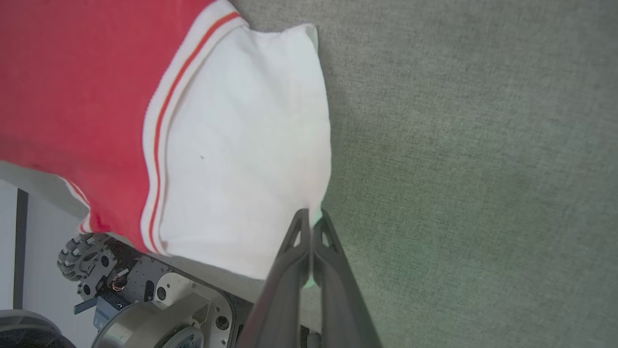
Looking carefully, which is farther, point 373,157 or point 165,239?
point 165,239

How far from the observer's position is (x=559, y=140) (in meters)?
0.121

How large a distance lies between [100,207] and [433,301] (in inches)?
10.68

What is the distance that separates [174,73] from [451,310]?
23.9cm

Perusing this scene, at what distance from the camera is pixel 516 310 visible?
0.129 metres

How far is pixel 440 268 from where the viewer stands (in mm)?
140

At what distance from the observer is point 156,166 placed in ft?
0.605

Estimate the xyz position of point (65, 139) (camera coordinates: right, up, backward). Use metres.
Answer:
(-0.220, 0.047, -0.205)

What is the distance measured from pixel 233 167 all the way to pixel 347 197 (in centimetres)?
8.1

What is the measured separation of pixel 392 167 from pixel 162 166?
0.556 ft

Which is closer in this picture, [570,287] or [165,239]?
[570,287]

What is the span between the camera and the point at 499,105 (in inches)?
5.02

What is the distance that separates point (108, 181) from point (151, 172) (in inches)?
2.03

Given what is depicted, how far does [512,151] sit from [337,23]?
126 millimetres

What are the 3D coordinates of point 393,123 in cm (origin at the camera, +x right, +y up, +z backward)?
(5.0, 4.2, -14.2)

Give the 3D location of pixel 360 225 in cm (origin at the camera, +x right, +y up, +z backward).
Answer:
(3.3, -2.1, -15.2)

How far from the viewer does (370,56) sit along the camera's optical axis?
142mm

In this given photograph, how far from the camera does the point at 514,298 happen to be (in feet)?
0.424

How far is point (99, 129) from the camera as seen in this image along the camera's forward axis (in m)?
0.195

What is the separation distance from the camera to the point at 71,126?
0.201 metres

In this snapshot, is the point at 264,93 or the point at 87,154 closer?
the point at 264,93
